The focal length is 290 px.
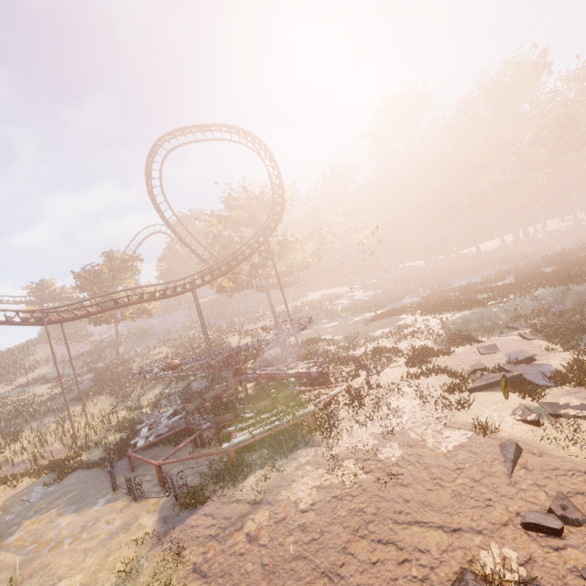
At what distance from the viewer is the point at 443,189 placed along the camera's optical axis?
193ft

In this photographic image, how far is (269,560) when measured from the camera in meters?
6.38

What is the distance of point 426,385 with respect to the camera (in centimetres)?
1288

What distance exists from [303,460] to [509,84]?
237ft

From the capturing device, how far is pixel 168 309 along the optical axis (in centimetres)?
7381

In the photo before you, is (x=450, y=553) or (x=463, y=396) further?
(x=463, y=396)

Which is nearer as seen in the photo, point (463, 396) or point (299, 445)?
point (299, 445)

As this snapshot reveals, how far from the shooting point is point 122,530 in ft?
30.0

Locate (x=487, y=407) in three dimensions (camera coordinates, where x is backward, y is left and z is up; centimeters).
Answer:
(-1027, -682, -403)

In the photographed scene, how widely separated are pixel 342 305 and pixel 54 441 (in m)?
38.5

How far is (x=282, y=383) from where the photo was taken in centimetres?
1728

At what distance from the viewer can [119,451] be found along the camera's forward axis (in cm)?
1531

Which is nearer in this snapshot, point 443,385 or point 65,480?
point 443,385

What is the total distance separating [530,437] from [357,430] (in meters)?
5.01

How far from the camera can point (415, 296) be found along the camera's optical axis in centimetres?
4353

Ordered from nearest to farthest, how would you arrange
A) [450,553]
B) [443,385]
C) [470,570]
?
[470,570], [450,553], [443,385]

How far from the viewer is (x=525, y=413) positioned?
9.08 metres

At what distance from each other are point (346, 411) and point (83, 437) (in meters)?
17.8

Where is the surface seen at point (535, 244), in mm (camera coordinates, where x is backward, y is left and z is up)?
(-67688, -55948, 11105)

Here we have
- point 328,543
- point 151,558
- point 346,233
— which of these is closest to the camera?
point 328,543

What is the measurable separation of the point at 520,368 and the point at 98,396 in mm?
35764

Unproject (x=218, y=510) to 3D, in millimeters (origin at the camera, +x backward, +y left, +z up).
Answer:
(-8414, 2143, -6245)

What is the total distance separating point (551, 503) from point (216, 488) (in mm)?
8713
